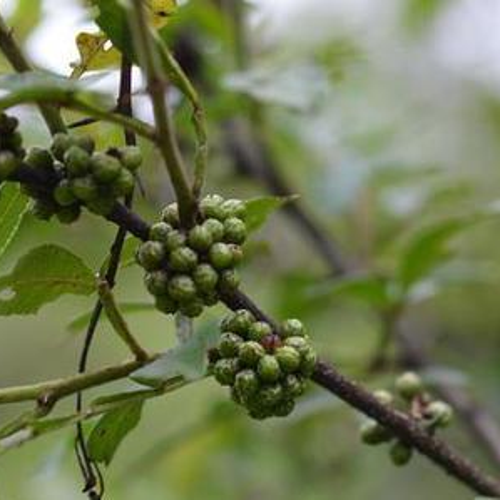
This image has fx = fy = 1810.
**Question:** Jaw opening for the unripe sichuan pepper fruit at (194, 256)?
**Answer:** 0.7 in.

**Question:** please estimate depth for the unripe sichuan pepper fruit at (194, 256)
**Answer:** 11.2 in.

